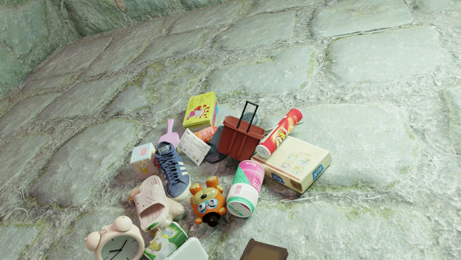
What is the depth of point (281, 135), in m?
1.074
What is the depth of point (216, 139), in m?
1.197
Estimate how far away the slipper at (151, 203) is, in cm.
102.4
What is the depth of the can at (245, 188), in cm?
100.4
